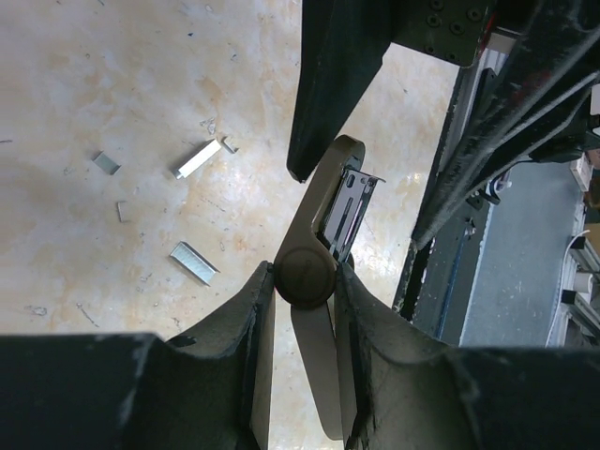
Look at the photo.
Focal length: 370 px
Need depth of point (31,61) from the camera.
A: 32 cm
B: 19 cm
B

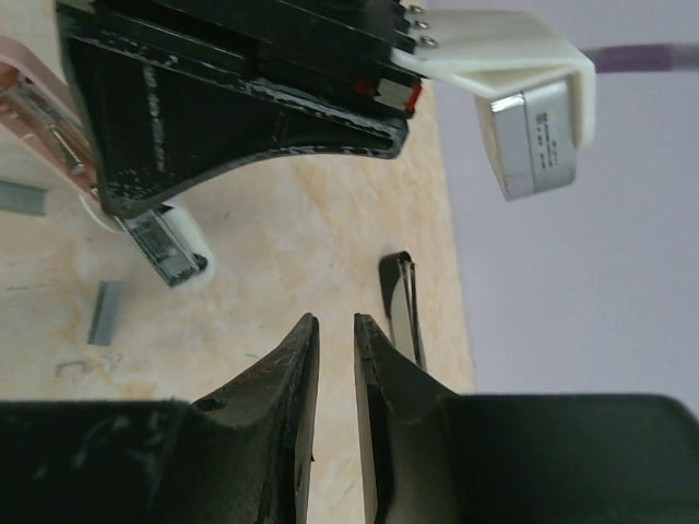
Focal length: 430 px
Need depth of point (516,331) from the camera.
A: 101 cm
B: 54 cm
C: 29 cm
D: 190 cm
B

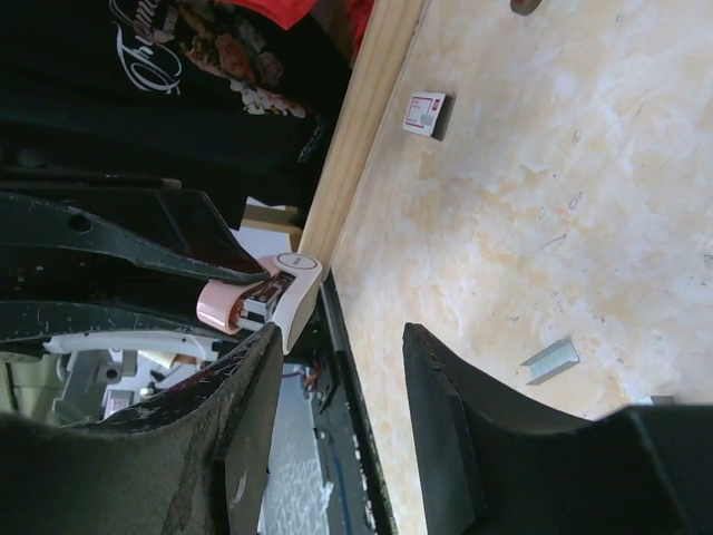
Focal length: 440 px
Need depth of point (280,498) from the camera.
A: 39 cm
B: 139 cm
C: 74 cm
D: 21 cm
C

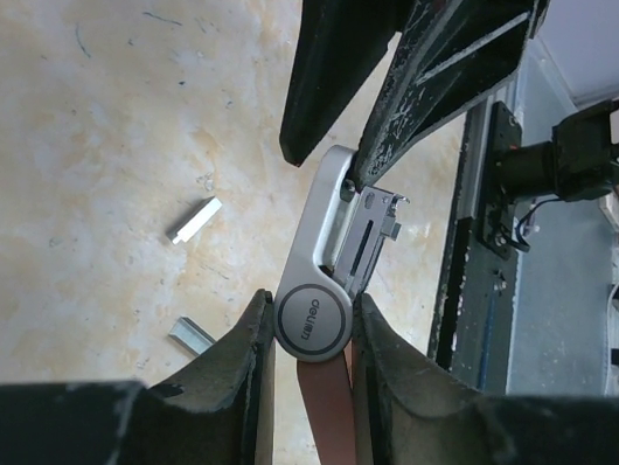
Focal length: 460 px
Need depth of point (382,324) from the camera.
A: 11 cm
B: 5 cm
A

